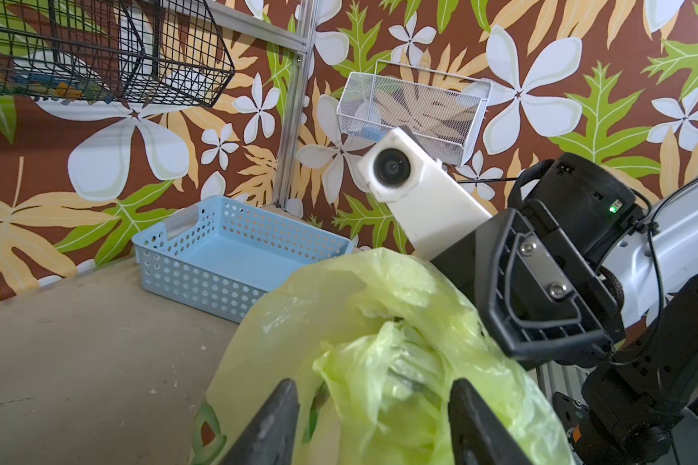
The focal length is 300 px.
How far laterally do the gripper fingers have to travel to be aligned with the point near (393,369)? Tell me briefly.
Roughly 0.7 cm right for the point near (393,369).
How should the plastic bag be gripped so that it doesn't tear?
Gently, by a gathered fold.
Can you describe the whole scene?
A crumpled, translucent yellow-green plastic bag sits in front of two dark gripper fingers on a greyish-brown surface. Behind it are a light blue plastic basket, a white mesh basket, a black wire basket and part of a robot arm with a white camera-like device. The wall behind is brown with large white flowers and green and tan leaves.
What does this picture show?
A robot's gripper fingers are at a translucent yellow-green plastic bag on a table, with another robot arm and some baskets against a floral wall.
For this image, determine the depth of the point near (393,369). Tell me briefly.
10.5 cm or so.
